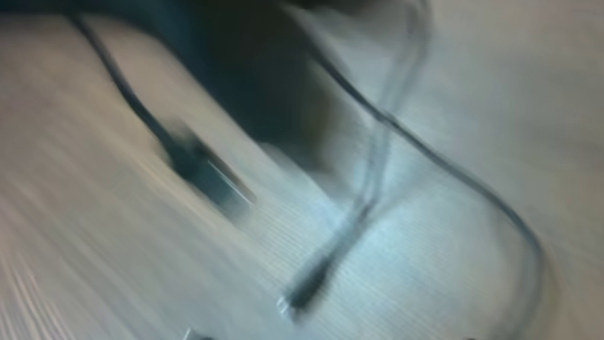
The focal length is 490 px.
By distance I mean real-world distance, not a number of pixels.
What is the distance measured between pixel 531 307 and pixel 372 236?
94mm

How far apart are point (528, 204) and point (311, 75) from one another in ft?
0.609

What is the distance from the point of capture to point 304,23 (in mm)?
398

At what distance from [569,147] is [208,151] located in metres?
0.252

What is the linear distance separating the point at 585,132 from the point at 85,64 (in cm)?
48.8

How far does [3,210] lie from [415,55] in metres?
0.410

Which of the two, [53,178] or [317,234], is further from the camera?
[53,178]

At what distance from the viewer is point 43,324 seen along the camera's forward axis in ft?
1.277

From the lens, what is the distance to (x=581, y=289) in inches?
8.41

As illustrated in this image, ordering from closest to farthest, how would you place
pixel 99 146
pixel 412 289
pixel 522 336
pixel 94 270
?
pixel 522 336, pixel 412 289, pixel 94 270, pixel 99 146

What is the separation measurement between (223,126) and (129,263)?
12.3 centimetres

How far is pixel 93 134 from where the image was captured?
47.5 centimetres

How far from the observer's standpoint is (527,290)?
8.89 inches

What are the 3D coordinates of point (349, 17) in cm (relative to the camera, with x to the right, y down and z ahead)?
(3.7, -11.5, 37.4)

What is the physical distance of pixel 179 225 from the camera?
364 millimetres

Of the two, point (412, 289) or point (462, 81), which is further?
point (462, 81)

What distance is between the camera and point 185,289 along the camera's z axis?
33.4 centimetres

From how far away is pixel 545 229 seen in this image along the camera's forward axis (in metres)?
0.233

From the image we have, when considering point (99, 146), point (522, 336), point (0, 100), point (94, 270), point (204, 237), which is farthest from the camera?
point (0, 100)

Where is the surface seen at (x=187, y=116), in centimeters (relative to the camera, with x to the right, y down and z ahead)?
(-9.3, -4.4, 41.7)

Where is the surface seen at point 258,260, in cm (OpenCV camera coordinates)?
(-2.6, 5.7, 31.4)

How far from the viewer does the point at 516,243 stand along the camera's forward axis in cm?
23.8

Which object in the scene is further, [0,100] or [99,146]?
[0,100]
